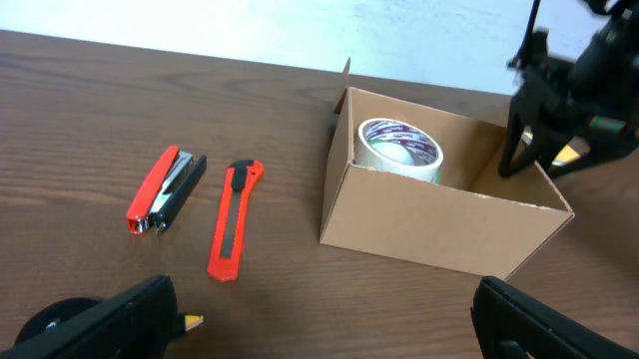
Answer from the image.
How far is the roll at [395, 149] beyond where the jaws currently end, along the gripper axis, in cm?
23.3 centimetres
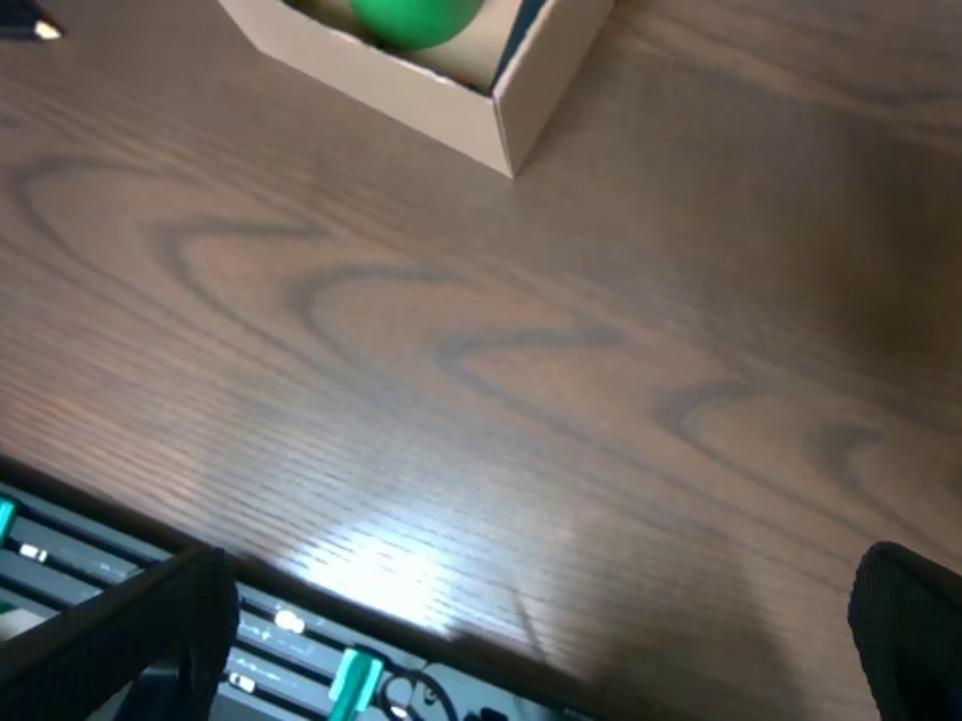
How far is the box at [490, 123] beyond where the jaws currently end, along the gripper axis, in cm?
28.5 centimetres
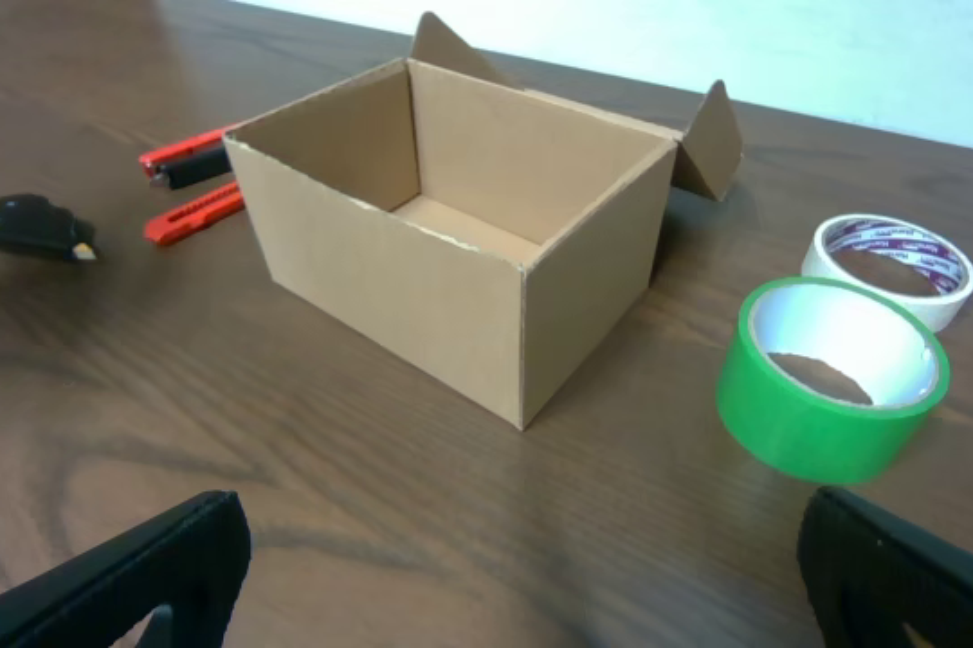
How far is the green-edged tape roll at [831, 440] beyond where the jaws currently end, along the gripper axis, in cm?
13.1 centimetres
